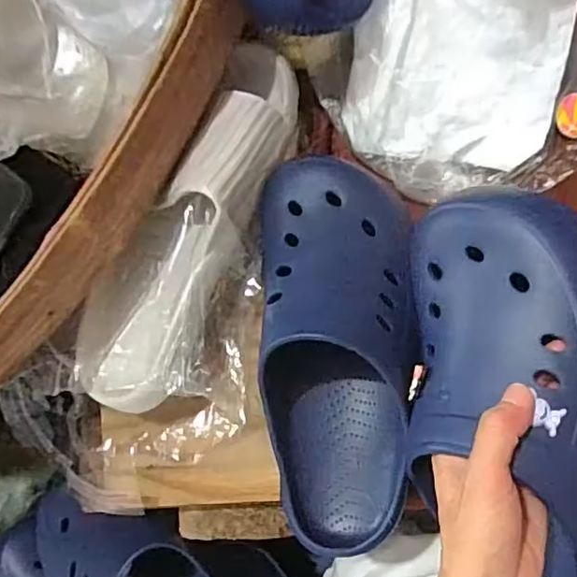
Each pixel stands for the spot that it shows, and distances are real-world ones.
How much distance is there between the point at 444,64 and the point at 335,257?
0.150 m

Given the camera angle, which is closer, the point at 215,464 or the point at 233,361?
the point at 233,361

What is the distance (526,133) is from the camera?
41.0 cm

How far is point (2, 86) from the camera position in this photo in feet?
1.364

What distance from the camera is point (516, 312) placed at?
1.013 feet

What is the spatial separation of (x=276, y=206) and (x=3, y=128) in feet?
0.564

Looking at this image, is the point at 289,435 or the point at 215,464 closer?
the point at 289,435

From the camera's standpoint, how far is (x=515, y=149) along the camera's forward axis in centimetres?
41.3

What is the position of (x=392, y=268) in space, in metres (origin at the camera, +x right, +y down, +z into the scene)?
(0.068, -0.009, 0.380)

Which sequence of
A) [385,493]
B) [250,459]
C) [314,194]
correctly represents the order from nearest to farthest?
1. [385,493]
2. [314,194]
3. [250,459]

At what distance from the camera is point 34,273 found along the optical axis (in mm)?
372

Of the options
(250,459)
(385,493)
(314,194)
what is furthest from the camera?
(250,459)

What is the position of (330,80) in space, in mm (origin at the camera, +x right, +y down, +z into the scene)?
(33, -135, 438)

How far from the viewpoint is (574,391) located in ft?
0.929

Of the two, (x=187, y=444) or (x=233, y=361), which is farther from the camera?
(x=187, y=444)

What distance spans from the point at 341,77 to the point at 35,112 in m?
0.201

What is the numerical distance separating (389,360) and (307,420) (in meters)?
0.088

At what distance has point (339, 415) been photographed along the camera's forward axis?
395mm

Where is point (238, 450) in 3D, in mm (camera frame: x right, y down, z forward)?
(-36, 126, 446)

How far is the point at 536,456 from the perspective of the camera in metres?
0.274

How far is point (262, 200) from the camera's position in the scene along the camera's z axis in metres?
0.419

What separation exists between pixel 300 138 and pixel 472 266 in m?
0.187

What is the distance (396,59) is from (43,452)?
40.0 cm
